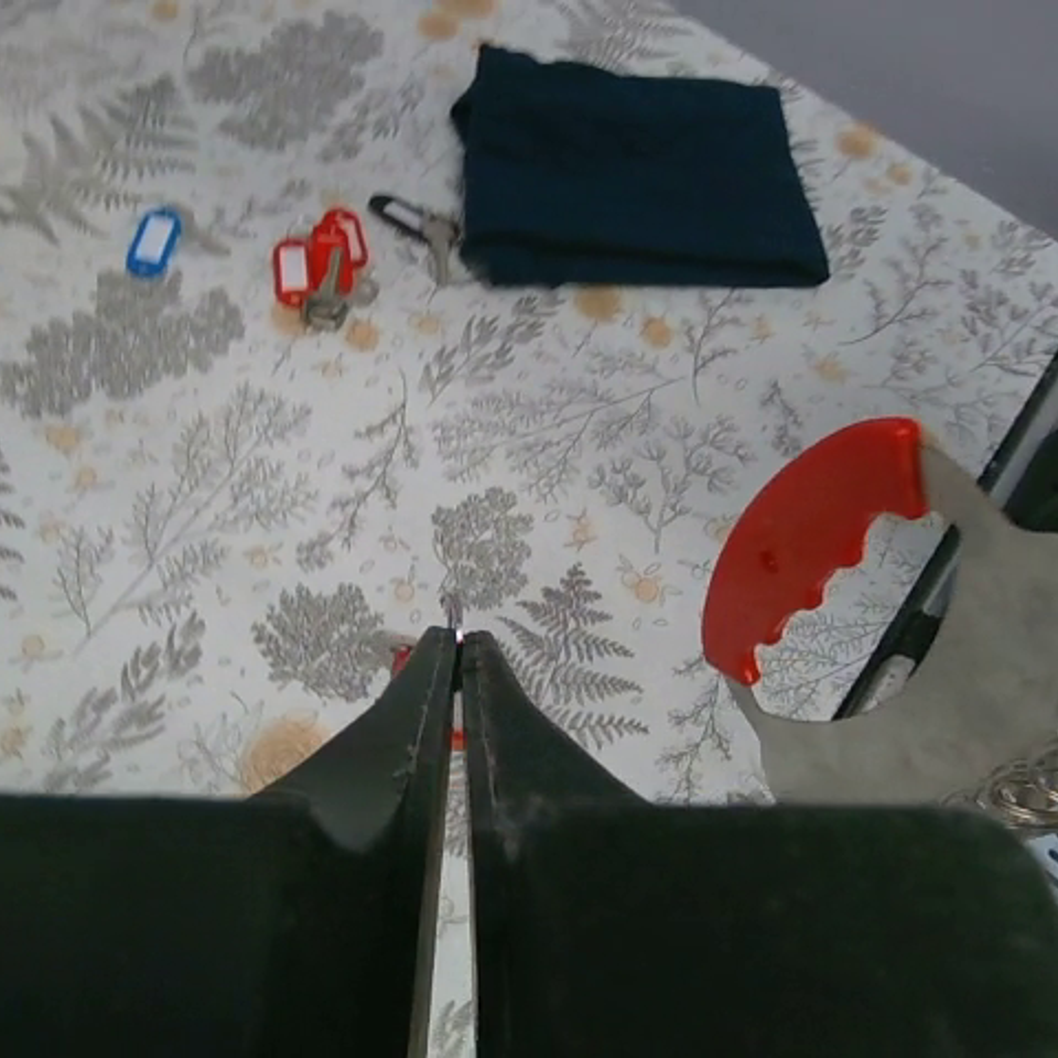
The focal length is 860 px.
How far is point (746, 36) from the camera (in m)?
0.660
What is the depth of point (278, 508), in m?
0.428
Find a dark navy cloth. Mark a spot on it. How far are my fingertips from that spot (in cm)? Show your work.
Where the fingertips would meet: at (446, 647), depth ≈ 14.9 cm
Dark navy cloth: at (602, 177), depth ≈ 52.5 cm
Ahead = object depth - fingertip depth = 52.5 - 14.9 = 37.6 cm
Right of the fingertips ≈ 8.7 cm
Down from the fingertips ≈ -24.2 cm
Total distance = √(ahead² + right² + down²) = √(37.6² + 8.7² + (-24.2)²) = 45.6 cm
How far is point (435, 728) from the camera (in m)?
0.101
